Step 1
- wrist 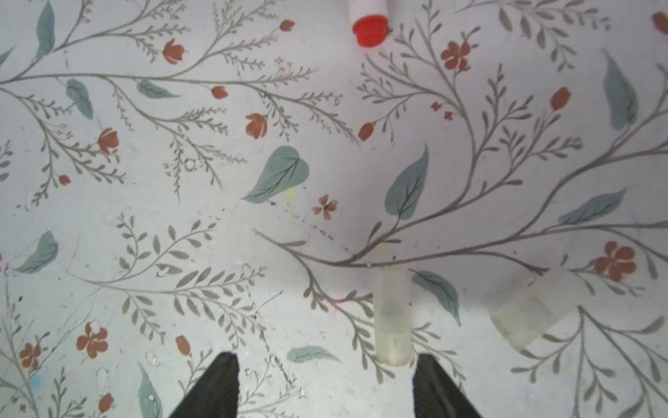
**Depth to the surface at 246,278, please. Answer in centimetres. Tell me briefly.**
About 15.4 cm from the camera.

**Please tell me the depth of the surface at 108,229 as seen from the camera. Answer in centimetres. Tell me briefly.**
15.9 cm, roughly.

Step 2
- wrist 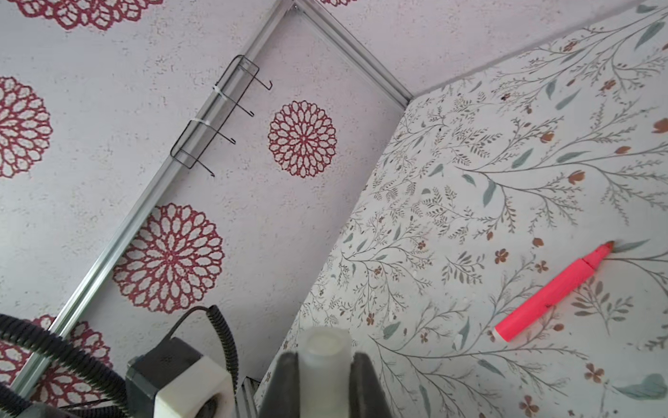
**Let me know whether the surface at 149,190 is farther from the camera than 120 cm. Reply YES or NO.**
NO

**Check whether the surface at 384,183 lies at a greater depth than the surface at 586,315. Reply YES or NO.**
YES

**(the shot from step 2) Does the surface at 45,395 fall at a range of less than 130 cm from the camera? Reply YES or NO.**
YES

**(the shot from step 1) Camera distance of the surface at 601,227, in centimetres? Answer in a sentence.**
It's about 14.0 cm away.

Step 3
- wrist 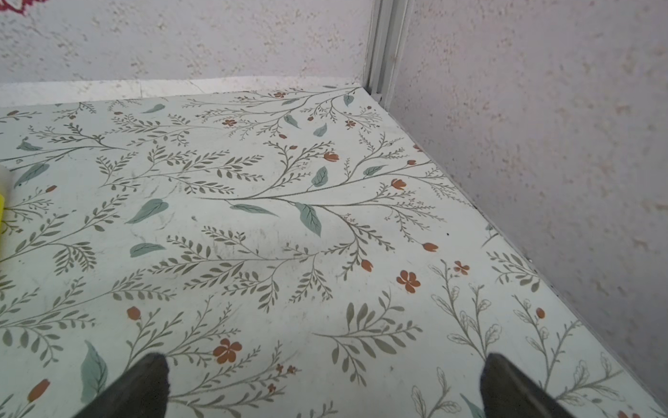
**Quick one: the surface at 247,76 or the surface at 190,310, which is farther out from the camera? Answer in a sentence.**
That's the surface at 247,76.

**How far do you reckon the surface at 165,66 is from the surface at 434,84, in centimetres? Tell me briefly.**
Roughly 35.5 cm in a straight line.

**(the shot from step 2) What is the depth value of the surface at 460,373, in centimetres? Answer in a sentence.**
It's about 33.3 cm away.

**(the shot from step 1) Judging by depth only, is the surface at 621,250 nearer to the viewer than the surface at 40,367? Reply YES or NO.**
YES

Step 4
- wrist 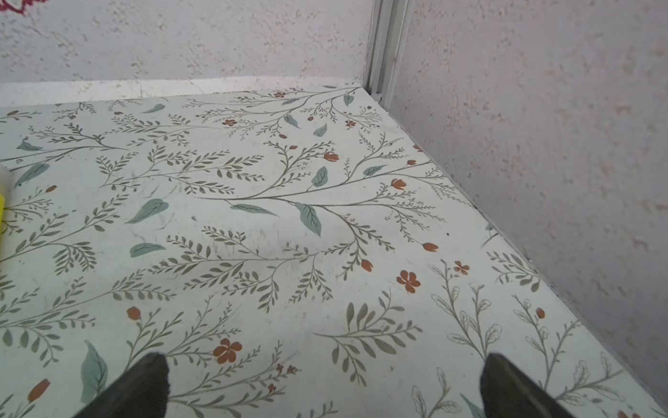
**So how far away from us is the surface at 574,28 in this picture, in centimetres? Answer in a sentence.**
I'd say 25.2 cm.

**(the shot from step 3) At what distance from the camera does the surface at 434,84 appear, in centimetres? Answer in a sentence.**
It's roughly 41.4 cm from the lens.

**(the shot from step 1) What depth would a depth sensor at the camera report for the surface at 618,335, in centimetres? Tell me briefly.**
Depth: 14.1 cm.

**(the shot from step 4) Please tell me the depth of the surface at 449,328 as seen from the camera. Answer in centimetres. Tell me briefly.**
Roughly 21.5 cm from the viewpoint.

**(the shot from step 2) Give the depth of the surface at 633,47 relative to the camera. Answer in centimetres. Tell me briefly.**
35.3 cm or so.

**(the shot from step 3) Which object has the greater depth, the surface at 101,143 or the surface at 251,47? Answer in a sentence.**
The surface at 251,47 is further away.

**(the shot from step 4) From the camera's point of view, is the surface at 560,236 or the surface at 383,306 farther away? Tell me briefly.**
The surface at 560,236, I'd say.

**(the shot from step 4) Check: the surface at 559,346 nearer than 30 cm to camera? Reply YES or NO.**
YES

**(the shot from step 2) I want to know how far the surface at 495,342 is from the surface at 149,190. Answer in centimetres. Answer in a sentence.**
That's roughly 60.4 cm.

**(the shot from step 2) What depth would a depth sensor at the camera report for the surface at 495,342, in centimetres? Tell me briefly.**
Around 31.9 cm.

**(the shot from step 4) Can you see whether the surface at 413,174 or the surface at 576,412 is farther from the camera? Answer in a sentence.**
I'd go with the surface at 413,174.

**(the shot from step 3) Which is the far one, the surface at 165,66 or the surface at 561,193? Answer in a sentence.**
The surface at 165,66 is the more distant one.

